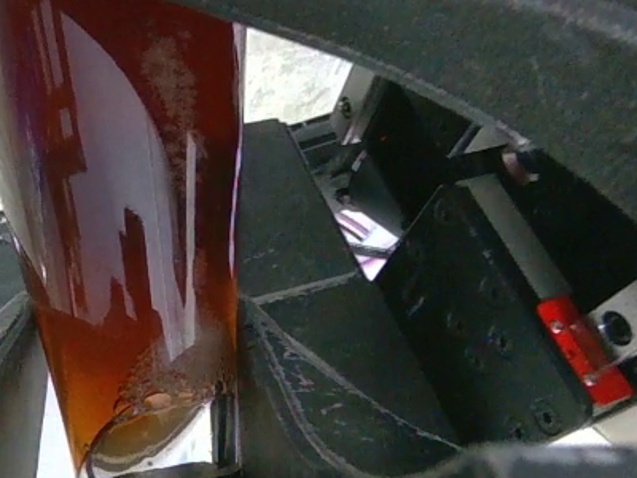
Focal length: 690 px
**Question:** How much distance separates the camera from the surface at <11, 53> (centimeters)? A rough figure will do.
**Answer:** 9

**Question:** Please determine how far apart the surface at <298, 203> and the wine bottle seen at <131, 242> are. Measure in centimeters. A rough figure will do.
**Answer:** 7

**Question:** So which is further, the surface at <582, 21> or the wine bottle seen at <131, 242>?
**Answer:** wine bottle seen at <131, 242>

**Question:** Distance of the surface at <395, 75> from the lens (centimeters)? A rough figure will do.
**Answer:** 9

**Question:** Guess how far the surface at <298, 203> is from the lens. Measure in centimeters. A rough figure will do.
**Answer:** 18

